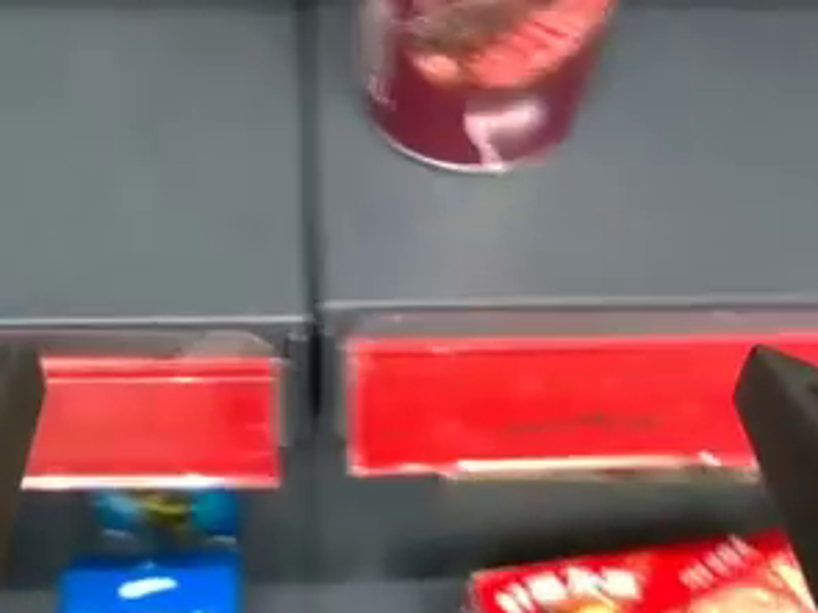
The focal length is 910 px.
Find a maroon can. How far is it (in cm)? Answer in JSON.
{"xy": [497, 26], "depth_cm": 23.7}
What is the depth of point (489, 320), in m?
0.247
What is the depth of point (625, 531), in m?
0.680
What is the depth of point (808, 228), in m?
0.265
